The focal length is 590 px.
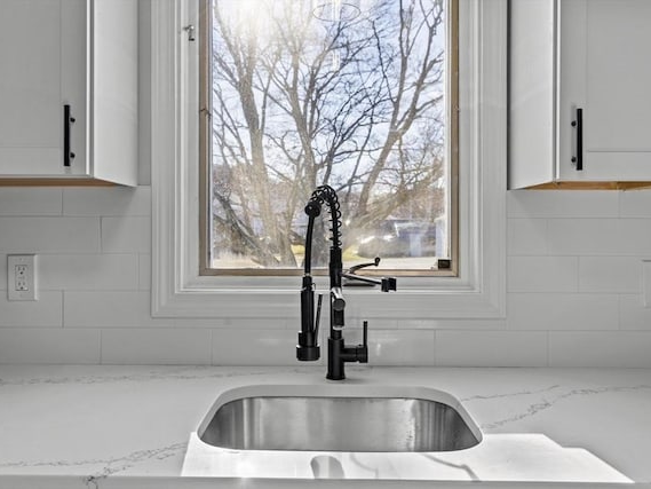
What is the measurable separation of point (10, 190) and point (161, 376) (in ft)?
2.22

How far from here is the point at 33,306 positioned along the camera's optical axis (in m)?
1.65

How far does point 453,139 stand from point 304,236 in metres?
0.52

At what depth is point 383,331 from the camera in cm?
164

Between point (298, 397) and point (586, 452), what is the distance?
2.22 feet

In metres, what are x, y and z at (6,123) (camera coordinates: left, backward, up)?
(0.70, -1.29, 0.27)

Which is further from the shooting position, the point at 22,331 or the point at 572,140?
the point at 22,331

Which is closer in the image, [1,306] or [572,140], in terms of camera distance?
[572,140]

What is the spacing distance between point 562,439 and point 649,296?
2.48 ft

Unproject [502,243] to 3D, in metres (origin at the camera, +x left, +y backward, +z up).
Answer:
(-0.49, -1.63, 0.00)

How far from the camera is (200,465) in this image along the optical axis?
946 mm

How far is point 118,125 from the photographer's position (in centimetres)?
147

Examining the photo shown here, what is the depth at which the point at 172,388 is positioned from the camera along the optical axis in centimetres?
139

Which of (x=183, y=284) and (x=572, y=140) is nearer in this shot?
(x=572, y=140)

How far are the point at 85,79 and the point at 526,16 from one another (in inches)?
42.3

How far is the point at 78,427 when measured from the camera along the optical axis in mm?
1117

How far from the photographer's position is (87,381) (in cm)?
145

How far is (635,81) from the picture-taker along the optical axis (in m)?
1.30

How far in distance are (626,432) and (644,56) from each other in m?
0.80

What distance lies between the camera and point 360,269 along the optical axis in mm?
1683

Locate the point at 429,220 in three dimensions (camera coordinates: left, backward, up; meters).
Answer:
(-0.31, -1.75, 0.07)
